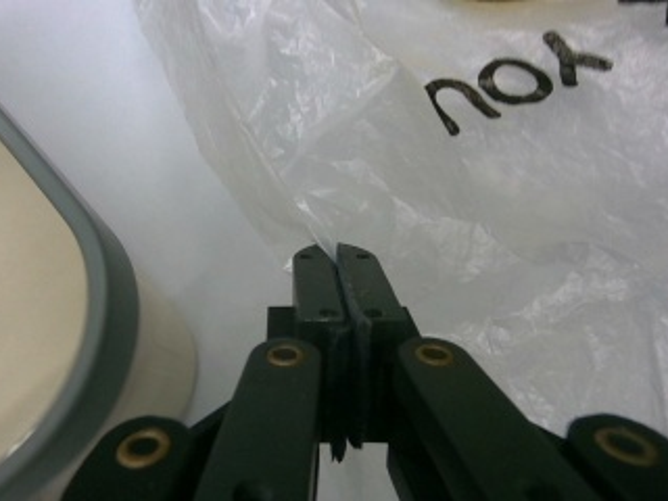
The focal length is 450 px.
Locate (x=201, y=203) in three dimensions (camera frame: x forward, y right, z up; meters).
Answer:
(0.191, -0.057, 0.020)

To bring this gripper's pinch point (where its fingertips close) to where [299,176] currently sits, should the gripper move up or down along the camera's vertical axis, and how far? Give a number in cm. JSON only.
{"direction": "up", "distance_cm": 3.6}

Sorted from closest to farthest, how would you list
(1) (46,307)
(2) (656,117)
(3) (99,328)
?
1. (3) (99,328)
2. (1) (46,307)
3. (2) (656,117)

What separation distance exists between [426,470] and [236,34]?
0.185 m

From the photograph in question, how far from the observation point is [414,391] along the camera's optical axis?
0.218ft

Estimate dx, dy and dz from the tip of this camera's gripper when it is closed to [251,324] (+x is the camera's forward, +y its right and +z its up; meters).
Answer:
(0.059, -0.032, -0.021)

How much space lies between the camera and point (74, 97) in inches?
8.37

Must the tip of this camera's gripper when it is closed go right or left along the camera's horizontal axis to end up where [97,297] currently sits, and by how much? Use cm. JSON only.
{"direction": "left", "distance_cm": 4.6}

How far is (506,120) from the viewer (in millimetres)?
200

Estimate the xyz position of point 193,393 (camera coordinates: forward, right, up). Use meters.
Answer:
(0.164, -0.053, -0.053)

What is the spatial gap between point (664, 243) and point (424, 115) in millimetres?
102

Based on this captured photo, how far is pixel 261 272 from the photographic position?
0.181m

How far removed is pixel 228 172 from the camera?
185 millimetres

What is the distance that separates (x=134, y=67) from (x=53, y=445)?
194 millimetres

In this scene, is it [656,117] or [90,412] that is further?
[656,117]

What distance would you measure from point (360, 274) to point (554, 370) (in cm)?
9.6

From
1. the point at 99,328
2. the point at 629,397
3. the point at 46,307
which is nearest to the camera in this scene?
the point at 99,328

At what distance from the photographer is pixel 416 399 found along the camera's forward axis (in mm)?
65

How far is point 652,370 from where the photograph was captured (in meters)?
0.162

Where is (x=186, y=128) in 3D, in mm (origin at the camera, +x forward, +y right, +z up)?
(204, -68, 56)

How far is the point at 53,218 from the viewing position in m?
0.187

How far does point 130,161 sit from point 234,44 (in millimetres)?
70

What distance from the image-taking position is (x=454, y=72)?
20.9cm

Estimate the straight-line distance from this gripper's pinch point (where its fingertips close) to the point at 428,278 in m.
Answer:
0.070

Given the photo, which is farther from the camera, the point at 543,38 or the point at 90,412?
the point at 543,38
